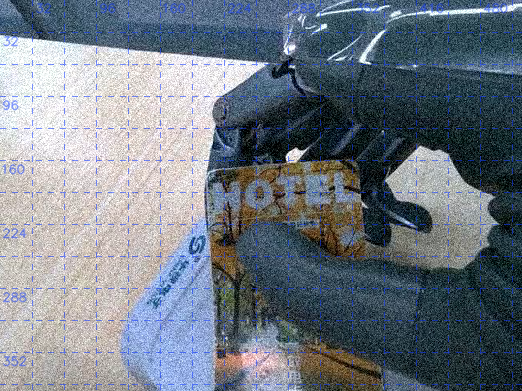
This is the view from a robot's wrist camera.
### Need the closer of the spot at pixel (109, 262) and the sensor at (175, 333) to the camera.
sensor at (175, 333)

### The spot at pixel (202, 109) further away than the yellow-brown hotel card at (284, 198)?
Yep

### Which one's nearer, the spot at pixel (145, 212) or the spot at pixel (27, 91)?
spot at pixel (145, 212)

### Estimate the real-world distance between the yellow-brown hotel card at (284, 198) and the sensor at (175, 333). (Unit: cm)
7.8

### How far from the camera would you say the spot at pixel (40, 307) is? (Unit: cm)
19.0

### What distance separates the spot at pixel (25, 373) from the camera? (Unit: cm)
17.0

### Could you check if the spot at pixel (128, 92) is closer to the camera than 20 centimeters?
Nope

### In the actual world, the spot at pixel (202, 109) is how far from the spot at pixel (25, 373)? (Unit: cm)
18.8

